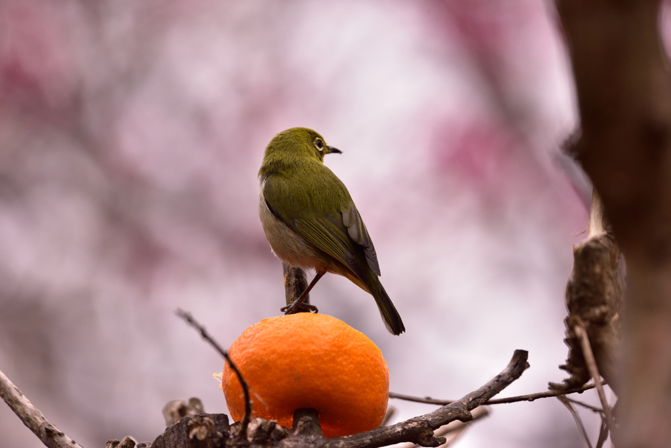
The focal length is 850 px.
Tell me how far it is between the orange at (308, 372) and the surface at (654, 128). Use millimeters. Straight line: 205 mm.
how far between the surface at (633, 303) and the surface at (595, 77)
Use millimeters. Somewhere around 73 mm.
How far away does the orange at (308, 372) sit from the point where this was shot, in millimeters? It's about 404 mm away.
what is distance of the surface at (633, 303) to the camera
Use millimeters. Somewhere near 273 mm.
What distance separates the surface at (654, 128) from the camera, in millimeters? The camera is 264 mm from the surface at (654, 128).
